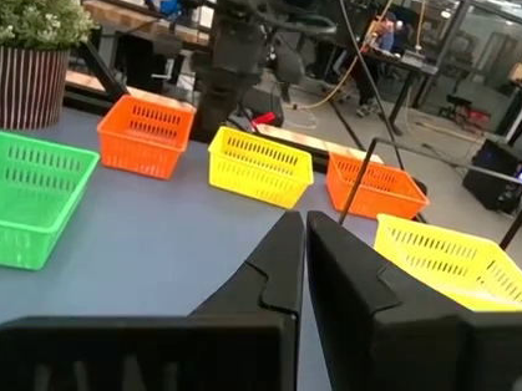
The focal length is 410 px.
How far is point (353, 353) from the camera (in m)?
0.069
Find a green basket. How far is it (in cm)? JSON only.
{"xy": [6, 178], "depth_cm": 43.9}
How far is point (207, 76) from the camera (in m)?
0.638
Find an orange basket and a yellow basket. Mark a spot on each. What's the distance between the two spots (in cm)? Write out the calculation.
Orange basket: pixel (145, 127), depth ≈ 65.6 cm
Yellow basket: pixel (261, 168), depth ≈ 56.3 cm
Offset across the image ≈ 20.2 cm
Depth offset = 65.6 - 56.3 = 9.3 cm
Distance = sqrt(offset across the image^2 + depth offset^2) = sqrt(20.2^2 + 9.3^2) = 22.2 cm
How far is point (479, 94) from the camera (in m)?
4.714
